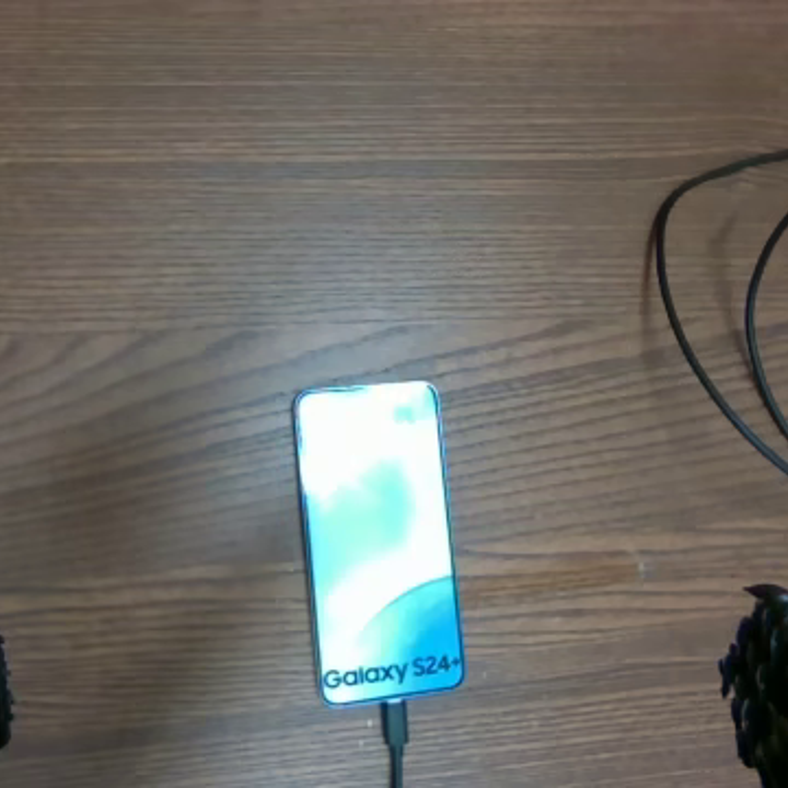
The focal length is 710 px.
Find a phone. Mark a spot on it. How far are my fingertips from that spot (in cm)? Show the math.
Where the fingertips would meet: at (340, 647), depth: about 9.5 cm
Phone: at (377, 535), depth: about 36.2 cm
Ahead = object depth - fingertip depth = 36.2 - 9.5 = 26.7 cm
Right of the fingertips: about 1.6 cm
Down from the fingertips: about 3.7 cm
Straight-line distance = sqrt(ahead^2 + right^2 + down^2) = sqrt(26.7^2 + 1.6^2 + 3.7^2) = 27.0 cm
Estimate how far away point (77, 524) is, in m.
0.347
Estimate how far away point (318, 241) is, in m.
0.382
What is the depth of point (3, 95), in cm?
36.2
